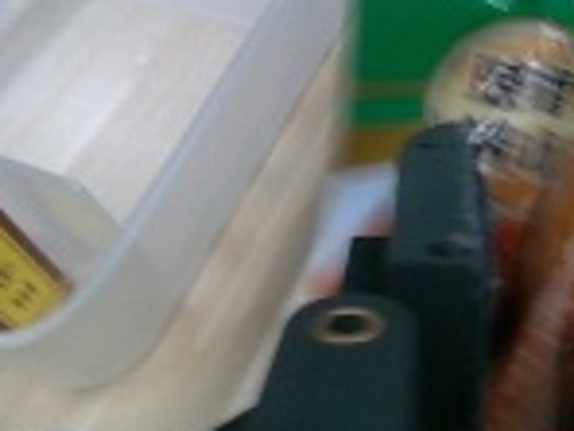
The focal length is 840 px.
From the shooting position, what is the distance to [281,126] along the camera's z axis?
0.278 m

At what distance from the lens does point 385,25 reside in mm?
131

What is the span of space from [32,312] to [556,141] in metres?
0.172

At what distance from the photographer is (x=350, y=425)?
61mm

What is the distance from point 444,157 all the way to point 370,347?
0.112 ft

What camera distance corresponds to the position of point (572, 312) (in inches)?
4.04

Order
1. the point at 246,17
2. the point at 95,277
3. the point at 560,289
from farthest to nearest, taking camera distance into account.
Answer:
the point at 246,17 > the point at 95,277 > the point at 560,289

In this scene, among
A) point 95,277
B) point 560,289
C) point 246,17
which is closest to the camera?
point 560,289

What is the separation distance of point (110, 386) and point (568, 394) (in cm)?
17.2

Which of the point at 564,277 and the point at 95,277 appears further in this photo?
the point at 95,277

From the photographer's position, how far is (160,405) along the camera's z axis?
0.794ft

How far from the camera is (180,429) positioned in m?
0.237

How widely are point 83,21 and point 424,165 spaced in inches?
10.20

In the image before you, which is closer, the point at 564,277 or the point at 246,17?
the point at 564,277

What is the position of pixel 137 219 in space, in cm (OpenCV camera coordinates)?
(-3.4, 0.0, 21.1)

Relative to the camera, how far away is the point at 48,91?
0.313 metres

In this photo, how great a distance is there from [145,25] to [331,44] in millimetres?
72

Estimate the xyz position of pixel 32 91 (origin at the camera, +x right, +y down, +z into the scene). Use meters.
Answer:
(-0.087, -0.044, 0.315)

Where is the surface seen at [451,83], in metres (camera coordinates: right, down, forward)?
(0.025, -0.020, 0.126)

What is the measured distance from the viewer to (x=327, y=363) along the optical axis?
6.8 centimetres

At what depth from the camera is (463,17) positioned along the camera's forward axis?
0.129 meters
